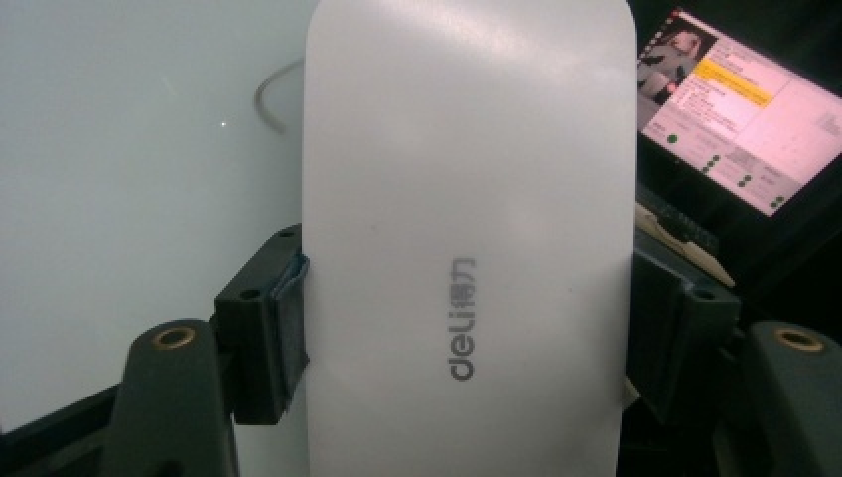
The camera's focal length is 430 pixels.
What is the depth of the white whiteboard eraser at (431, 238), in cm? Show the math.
Actual span ≈ 6.4 cm
Endpoints: (302, 238), (632, 238)
Span in the image = 632 − 302 = 330 px
Distance = focal length × actual span / span in the image = 430 × 6.4 / 330 = 8.3 cm
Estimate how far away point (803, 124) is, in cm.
118.0
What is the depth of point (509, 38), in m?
0.081
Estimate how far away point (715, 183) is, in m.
1.297
